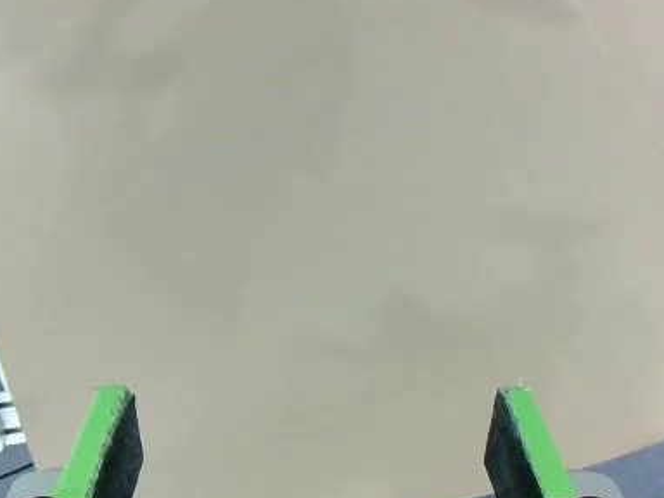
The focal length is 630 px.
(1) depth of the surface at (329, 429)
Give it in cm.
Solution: approx. 45.9 centimeters
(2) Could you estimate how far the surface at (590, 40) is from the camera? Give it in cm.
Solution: approx. 42.1 centimeters
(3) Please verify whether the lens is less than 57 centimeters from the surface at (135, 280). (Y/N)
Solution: Y
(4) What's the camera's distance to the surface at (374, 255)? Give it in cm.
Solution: approx. 43.4 centimeters
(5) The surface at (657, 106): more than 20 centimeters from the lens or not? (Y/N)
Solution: Y
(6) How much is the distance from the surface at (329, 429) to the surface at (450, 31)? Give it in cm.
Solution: approx. 30.2 centimeters
